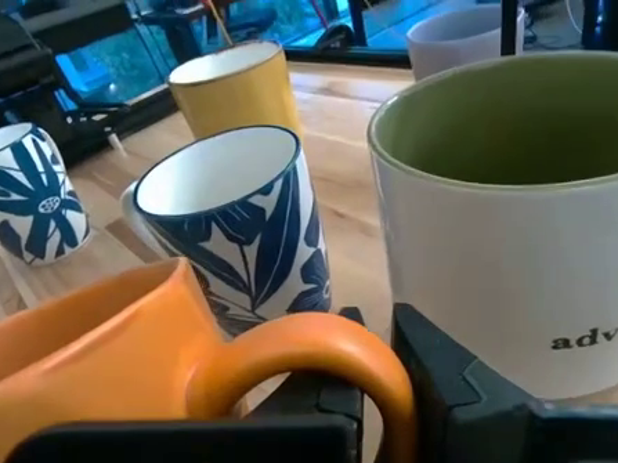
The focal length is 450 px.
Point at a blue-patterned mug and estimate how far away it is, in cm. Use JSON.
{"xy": [245, 178], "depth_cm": 24.8}
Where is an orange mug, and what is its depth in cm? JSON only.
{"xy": [116, 354], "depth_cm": 6.5}
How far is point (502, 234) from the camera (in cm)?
10.9
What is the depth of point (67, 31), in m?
0.833
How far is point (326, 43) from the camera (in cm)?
70.1
